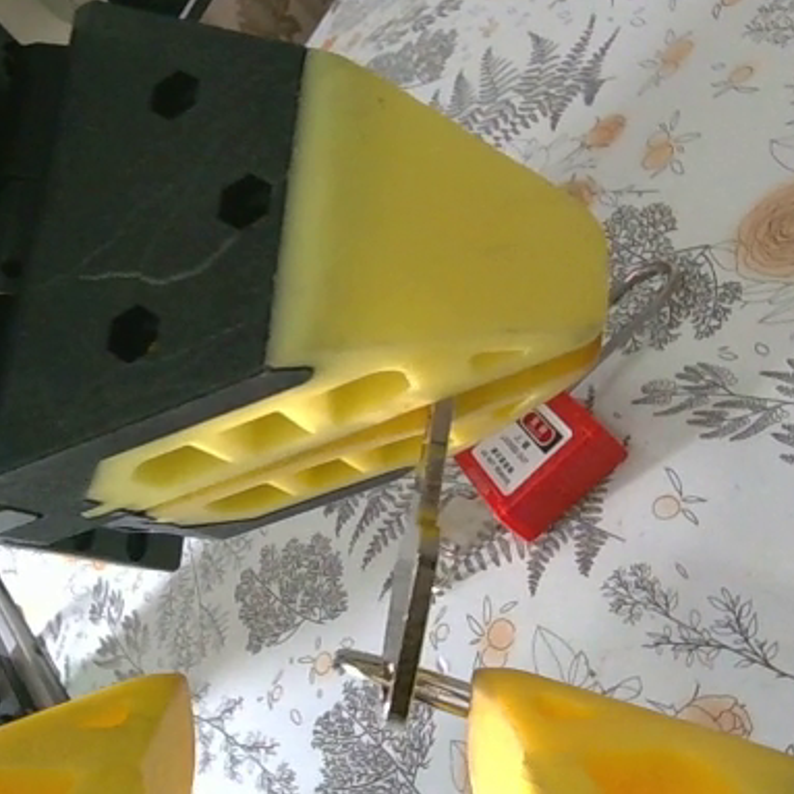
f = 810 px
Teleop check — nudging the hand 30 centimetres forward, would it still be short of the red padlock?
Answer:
No.
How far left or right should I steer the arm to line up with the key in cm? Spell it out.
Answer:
Right one centimetre.
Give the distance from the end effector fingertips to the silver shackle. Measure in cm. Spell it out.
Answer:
Twenty-five centimetres.
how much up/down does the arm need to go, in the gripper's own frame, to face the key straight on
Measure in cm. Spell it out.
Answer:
Up two centimetres.
